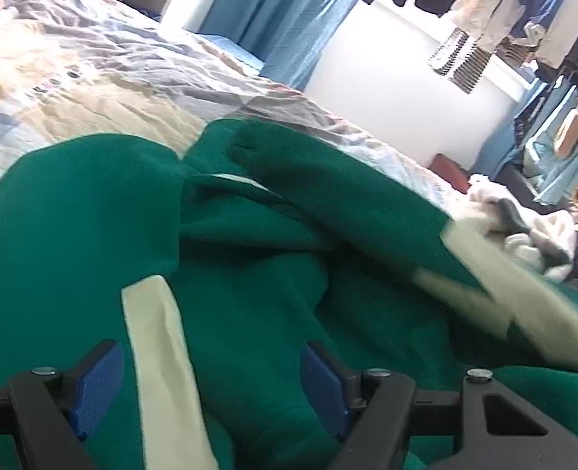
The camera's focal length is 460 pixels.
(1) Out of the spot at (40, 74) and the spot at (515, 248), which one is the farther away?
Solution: the spot at (515, 248)
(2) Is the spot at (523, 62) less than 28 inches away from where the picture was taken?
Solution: nope
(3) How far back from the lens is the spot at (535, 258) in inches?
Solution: 27.0 inches
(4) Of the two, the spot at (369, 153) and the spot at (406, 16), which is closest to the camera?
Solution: the spot at (369, 153)
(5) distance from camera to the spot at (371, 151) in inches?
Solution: 36.9 inches
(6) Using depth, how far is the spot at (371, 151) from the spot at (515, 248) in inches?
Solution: 14.4 inches
